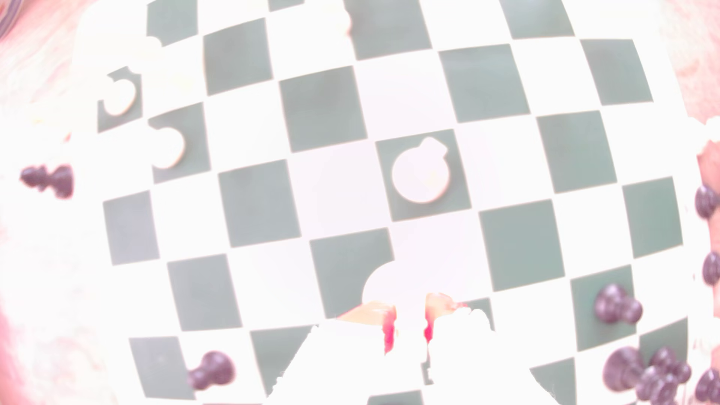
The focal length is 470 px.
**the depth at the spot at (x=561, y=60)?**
19.6 centimeters

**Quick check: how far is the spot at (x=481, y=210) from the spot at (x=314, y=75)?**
9.5 centimeters

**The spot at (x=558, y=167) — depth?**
19.4 centimeters

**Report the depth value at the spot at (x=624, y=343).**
18.8 centimeters

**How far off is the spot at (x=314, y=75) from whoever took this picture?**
20.1 centimeters

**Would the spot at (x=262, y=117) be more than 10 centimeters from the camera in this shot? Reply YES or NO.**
YES

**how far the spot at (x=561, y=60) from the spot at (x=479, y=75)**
4.4 centimeters

